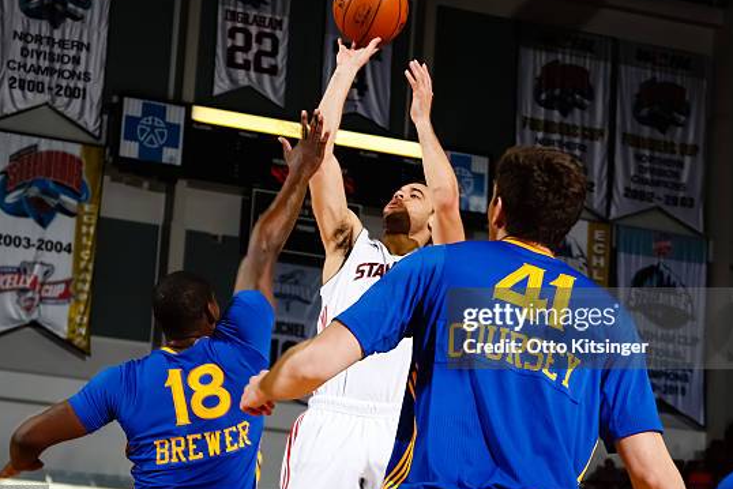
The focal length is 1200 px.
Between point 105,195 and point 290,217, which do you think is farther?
point 105,195

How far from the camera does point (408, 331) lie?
10.2ft

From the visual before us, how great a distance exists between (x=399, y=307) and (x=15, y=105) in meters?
12.5

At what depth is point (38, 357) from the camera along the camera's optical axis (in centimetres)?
1429

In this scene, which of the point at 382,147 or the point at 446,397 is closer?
the point at 446,397

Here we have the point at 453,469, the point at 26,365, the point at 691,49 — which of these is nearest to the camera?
the point at 453,469

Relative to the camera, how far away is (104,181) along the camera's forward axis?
48.5 ft

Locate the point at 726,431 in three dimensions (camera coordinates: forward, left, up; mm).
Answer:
(16731, -5027, -2604)

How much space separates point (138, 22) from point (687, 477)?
9.05m

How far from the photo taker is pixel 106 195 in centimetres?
1479

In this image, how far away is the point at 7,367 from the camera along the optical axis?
1412 centimetres

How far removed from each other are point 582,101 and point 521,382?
47.8ft

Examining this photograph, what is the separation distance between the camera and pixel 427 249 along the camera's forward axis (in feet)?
10.2

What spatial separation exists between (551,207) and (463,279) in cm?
31

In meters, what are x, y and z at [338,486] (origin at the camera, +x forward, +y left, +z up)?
(5.34, 0.12, -1.08)

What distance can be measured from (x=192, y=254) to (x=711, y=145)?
8.02 m

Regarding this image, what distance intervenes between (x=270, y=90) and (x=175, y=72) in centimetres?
125

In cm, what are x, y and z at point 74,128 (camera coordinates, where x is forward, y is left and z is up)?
(1480, 360, 143)

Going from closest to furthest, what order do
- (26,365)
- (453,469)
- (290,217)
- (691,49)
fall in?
1. (453,469)
2. (290,217)
3. (26,365)
4. (691,49)

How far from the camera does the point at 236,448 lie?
14.7 ft

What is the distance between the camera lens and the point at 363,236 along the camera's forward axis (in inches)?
233

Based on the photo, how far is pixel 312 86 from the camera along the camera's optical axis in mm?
16035

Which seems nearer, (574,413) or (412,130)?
(574,413)
